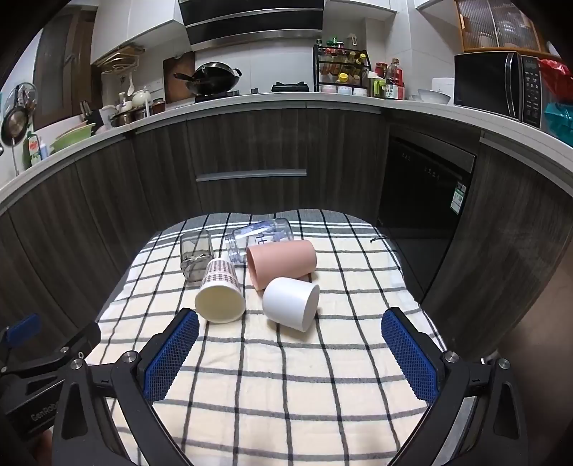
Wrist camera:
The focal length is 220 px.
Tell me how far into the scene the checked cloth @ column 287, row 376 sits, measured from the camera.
Its depth is about 24.0 centimetres.
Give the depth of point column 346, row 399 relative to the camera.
About 21.0 centimetres.
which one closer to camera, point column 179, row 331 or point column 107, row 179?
Point column 179, row 331 sits closer.
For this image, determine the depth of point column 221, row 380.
The camera is 23.2 centimetres from point column 221, row 380.
